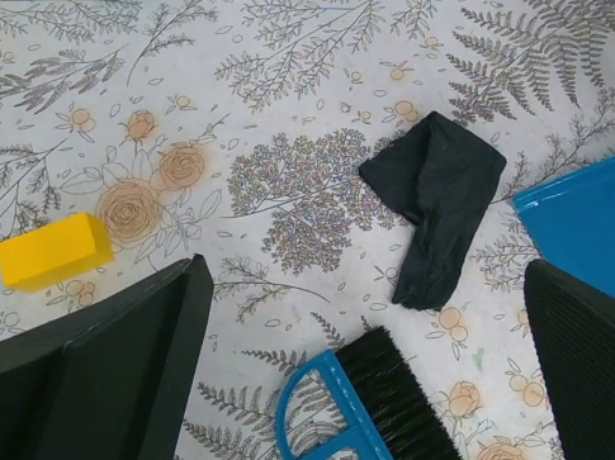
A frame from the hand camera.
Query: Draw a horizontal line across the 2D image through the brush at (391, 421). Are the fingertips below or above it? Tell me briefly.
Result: The fingertips appear above the brush at (391, 421) in the 2D image.
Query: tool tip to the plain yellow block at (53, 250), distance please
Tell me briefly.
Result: The fingertips are 21.9 centimetres from the plain yellow block at (53, 250).
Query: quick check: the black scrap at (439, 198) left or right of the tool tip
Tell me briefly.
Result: Right, judging by the image.
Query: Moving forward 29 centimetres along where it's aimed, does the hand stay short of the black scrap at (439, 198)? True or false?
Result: false
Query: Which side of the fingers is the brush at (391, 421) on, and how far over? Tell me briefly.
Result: Approximately 1.2 centimetres to the right.
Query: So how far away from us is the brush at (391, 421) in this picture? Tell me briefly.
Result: I'd estimate 28.7 centimetres.
